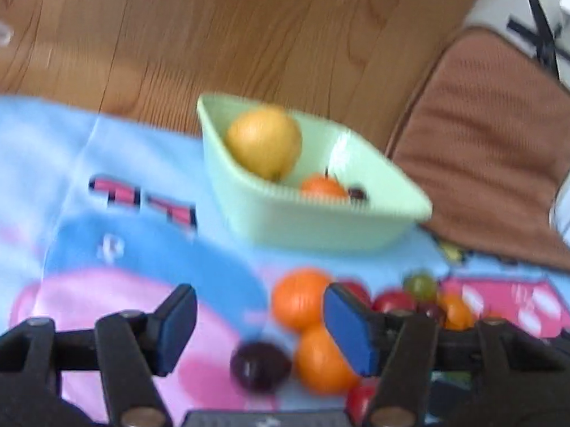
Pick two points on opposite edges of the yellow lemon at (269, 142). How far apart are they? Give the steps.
Physical size ≈ 5.9 cm
Opposite edges: (234, 119), (297, 161)
Size in pixels = sqrt((297 - 234)^2 + (161 - 119)^2) = 76 px
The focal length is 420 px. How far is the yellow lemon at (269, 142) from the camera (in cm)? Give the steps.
Depth = focal length * physical size / size in pixels = 420 * 5.9 / 76 = 32.6 cm
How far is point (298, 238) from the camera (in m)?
0.284
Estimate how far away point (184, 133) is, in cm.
41.0
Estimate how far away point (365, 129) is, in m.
0.494
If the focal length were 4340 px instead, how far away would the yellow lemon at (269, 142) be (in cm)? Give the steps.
Depth = focal length * physical size / size in pixels = 4340 * 5.9 / 76 = 336.9 cm
